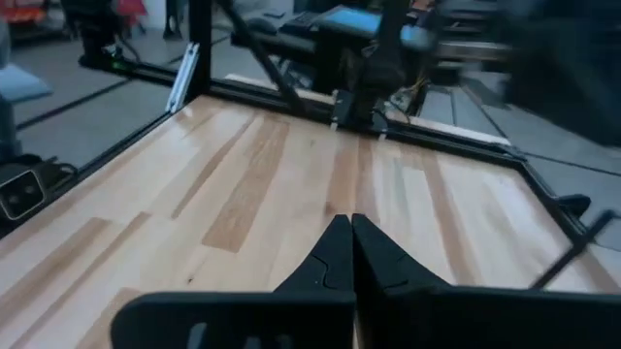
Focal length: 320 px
How far off is point (126, 243) from whoever took this picture? Roughly is fine. Reply in plain English. Somewhere near 35cm.
What depth would a depth sensor at the camera report for point (81, 292)? Roughly is fine. Reply in plain English. I'd estimate 29cm.
Tell me how far into the scene point (212, 73) sits, measured from the camera. Roughly is fine. Reply in plain English. 73cm or so.
Could you estimate how far point (520, 216) is from the camera? Roughly is fine. Reply in plain English. It's 54cm away.
From this vantage point, how far off is point (67, 256)? Roughly is fine. Reply in plain English. 32cm, roughly.
Estimate the distance from the camera to point (415, 271). Roughly is fine. Reply in plain English. It's about 7cm away.
What's the distance from my viewpoint to point (261, 56)? Roughly is fine. Reply in plain English. Roughly 65cm from the viewpoint.
